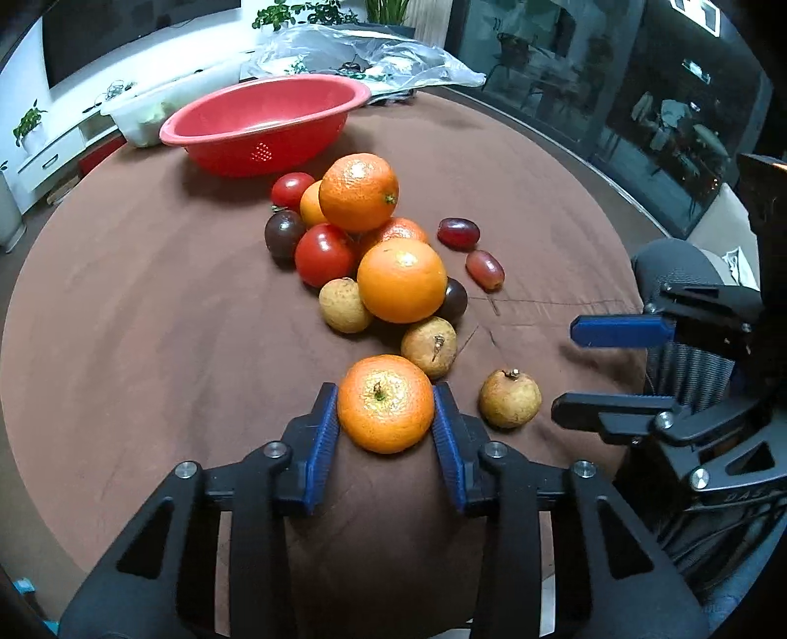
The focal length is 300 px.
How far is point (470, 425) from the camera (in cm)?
9.3
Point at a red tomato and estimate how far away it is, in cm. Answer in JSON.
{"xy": [323, 251], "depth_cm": 14.1}
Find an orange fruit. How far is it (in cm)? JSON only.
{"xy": [386, 402], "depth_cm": 10.4}
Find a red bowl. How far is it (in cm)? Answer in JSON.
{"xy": [271, 107], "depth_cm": 27.0}
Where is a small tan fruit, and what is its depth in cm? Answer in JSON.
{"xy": [509, 398], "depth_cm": 11.4}
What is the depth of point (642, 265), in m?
0.204
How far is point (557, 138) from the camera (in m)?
1.656
